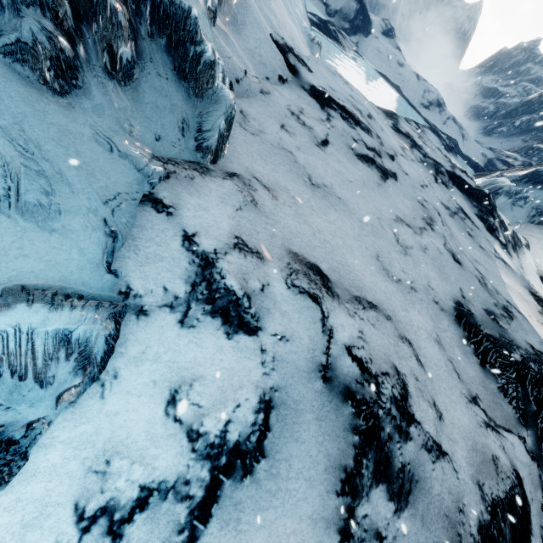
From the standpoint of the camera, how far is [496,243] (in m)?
13.9

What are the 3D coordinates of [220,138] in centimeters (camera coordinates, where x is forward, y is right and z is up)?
(461, -87, 226)

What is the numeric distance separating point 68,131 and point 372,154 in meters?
9.61

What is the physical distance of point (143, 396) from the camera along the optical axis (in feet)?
7.98

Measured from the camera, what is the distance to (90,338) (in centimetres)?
218

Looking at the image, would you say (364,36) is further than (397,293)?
Yes

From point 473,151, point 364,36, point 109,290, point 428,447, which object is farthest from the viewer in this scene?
point 473,151

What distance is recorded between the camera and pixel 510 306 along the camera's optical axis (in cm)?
882

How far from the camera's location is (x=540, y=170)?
23.2 meters

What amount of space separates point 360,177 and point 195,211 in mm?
6553

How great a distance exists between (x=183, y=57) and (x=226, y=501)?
564 centimetres

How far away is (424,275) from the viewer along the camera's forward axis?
7250 mm

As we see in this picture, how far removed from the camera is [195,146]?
4.37 m

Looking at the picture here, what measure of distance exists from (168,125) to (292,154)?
3.47 meters

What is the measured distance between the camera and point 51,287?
2.33 metres

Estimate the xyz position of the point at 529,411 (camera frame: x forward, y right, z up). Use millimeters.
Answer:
(6090, 5776, -3150)

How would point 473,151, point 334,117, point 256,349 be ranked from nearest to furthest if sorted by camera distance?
point 256,349, point 334,117, point 473,151

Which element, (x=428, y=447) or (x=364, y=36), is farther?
(x=364, y=36)

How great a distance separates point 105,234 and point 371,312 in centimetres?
424

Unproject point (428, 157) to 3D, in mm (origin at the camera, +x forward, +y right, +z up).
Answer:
(15297, 8867, 6429)

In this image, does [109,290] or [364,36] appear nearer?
[109,290]

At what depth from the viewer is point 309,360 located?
3.56 meters

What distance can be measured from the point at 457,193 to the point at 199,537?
17.7m
